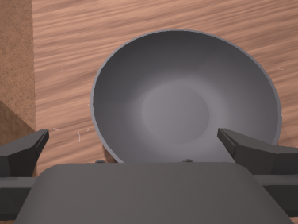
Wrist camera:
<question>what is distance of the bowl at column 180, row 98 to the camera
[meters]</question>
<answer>0.261 meters</answer>
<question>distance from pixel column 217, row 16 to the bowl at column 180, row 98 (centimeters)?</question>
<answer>15.9 centimeters</answer>
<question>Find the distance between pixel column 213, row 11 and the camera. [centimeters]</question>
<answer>33.6 centimeters</answer>
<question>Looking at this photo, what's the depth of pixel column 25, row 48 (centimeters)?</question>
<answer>151.6 centimeters</answer>
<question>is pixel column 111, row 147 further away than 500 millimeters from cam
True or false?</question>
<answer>false</answer>
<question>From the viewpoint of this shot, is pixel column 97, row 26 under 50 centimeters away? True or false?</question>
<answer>true</answer>
